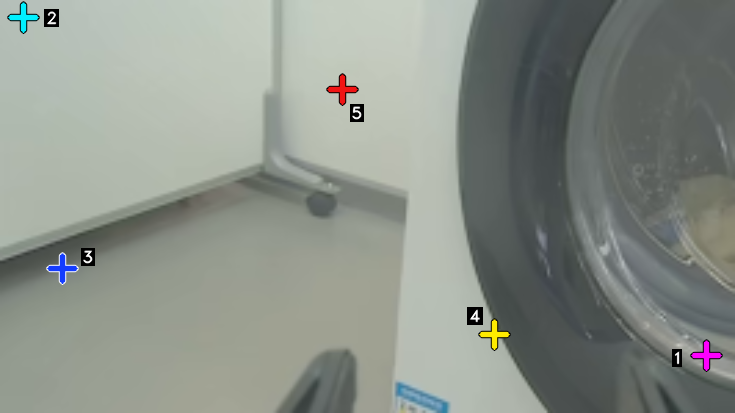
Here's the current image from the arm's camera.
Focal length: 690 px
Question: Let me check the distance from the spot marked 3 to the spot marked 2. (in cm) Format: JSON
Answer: {"result_cm": 41.6}

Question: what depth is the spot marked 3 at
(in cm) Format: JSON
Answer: {"result_cm": 128.4}

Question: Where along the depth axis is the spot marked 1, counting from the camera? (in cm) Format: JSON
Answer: {"result_cm": 51.0}

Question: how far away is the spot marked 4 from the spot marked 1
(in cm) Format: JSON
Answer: {"result_cm": 20.2}

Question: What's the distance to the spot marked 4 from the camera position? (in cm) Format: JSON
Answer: {"result_cm": 64.9}

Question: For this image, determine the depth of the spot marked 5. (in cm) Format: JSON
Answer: {"result_cm": 158.9}

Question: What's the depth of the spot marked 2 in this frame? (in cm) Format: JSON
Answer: {"result_cm": 113.6}

